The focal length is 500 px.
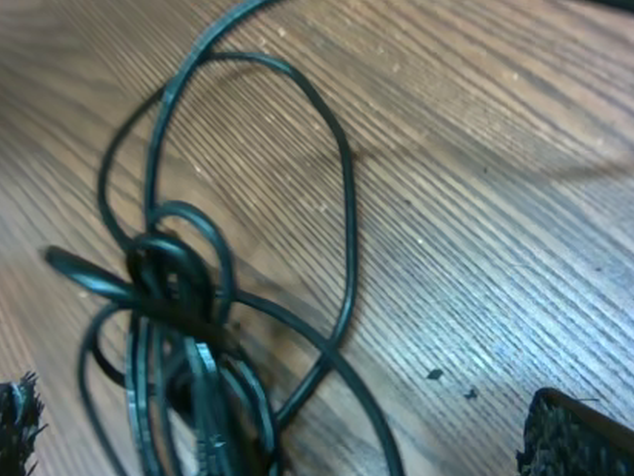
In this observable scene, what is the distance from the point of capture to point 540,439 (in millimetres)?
95

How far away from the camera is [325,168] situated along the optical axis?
215mm

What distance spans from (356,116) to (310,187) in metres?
0.04

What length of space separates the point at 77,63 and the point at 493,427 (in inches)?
11.43

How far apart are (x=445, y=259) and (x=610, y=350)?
58 millimetres

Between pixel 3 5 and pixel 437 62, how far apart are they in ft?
1.04

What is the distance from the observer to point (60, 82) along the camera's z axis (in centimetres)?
29.2

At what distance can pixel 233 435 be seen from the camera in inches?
5.65

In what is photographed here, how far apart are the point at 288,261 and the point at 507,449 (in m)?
0.10

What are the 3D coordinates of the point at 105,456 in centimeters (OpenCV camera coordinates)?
(-9.0, 9.3, 20.8)

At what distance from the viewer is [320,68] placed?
23.2 cm

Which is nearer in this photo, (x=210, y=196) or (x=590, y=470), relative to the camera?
(x=590, y=470)

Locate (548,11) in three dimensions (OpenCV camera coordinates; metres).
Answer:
(0.093, -0.091, 0.205)

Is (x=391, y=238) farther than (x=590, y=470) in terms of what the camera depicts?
Yes

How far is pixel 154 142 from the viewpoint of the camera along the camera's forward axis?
0.815ft

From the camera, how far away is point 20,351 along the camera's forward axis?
0.24 metres

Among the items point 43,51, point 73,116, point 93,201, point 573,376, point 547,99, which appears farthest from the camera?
point 43,51

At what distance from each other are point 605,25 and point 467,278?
112 mm

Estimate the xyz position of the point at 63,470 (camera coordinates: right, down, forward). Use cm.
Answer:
(-11.0, 10.1, 21.2)

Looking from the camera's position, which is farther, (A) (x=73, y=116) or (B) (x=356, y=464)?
(A) (x=73, y=116)

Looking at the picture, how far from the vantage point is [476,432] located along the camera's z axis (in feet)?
0.55

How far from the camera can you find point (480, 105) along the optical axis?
0.20 meters

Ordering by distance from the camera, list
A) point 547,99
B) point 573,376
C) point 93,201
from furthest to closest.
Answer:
point 93,201 → point 547,99 → point 573,376
